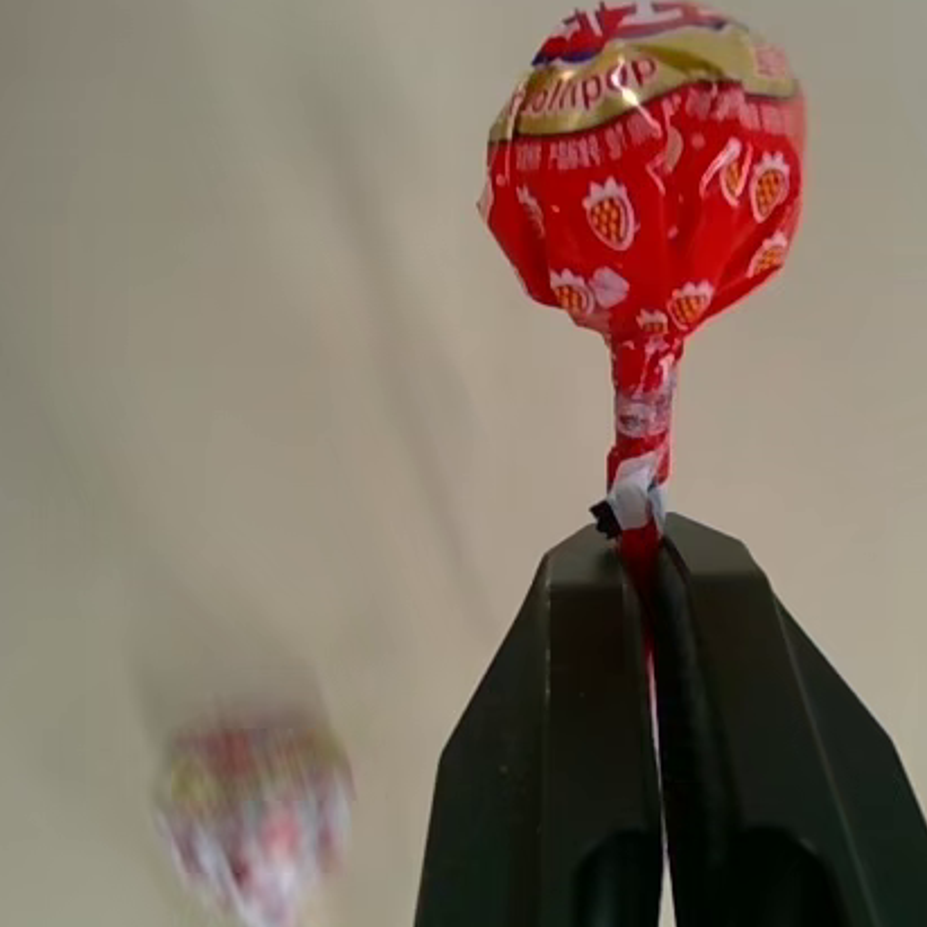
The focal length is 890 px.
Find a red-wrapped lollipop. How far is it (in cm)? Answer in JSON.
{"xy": [648, 156], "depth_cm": 8.4}
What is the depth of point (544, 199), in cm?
8.8
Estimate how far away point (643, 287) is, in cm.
8.7
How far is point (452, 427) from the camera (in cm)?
16.0
